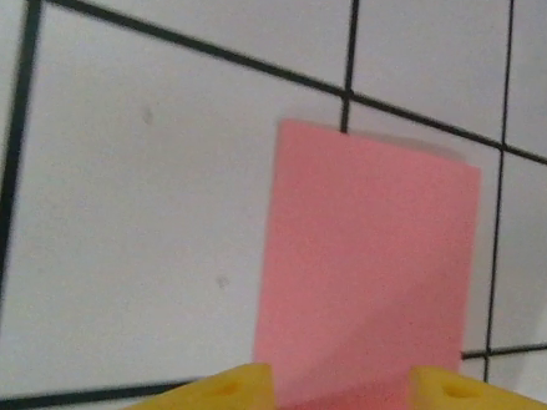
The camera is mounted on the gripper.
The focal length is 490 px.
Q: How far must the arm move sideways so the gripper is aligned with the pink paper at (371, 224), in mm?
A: Right: 13 mm.
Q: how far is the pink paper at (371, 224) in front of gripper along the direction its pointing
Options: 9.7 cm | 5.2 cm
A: 9.7 cm
